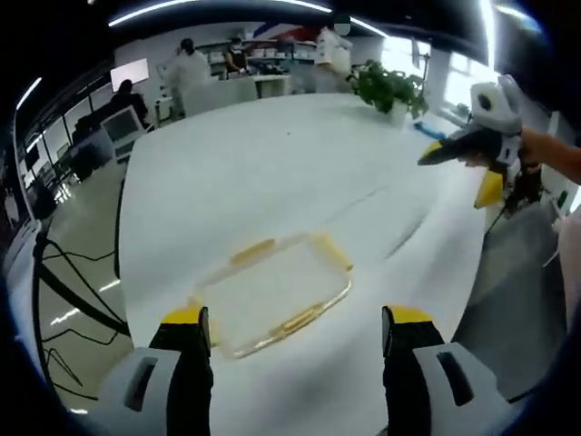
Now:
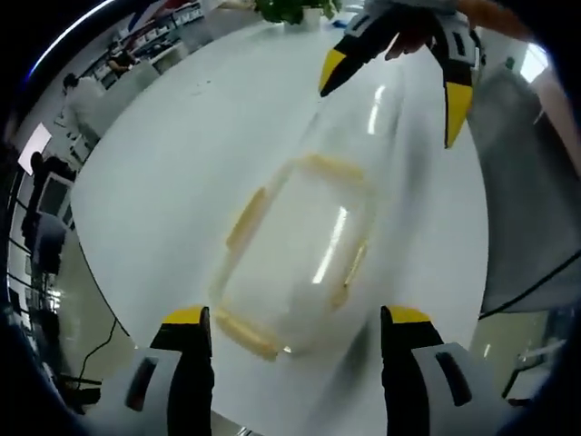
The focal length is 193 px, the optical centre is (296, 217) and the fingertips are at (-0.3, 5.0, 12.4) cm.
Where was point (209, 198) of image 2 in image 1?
[237, 223]
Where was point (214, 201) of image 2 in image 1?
[239, 228]
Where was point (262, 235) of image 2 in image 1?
[255, 269]
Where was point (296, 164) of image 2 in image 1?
[307, 237]
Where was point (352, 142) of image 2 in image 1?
[363, 239]
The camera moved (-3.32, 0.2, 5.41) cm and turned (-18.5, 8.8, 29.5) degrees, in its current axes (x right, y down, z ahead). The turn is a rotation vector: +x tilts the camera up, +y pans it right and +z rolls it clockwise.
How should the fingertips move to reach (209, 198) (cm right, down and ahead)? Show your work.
Match in image 1: (237, 223)
Lens distortion: too large to triangulate
Depth by eye ≈ 20.9 cm
Right of the camera ≈ -10.2 cm
Down from the camera ≈ -2.2 cm
Offset = (right, down, depth) − fingertips = (-10.2, -2.2, 20.9) − (-0.3, 5.0, 12.4) = (-9.9, -7.2, 8.5) cm
If I closed now, would that point be between the fingertips? no
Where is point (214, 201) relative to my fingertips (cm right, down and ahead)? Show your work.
Match in image 1: (239, 228)
Lens distortion: too large to triangulate
Depth by eye ≈ 20.7 cm
Right of the camera ≈ -9.4 cm
Down from the camera ≈ -1.9 cm
Offset = (right, down, depth) − fingertips = (-9.4, -1.9, 20.7) − (-0.3, 5.0, 12.4) = (-9.1, -6.9, 8.3) cm
If I closed now, would that point be between the fingertips? no
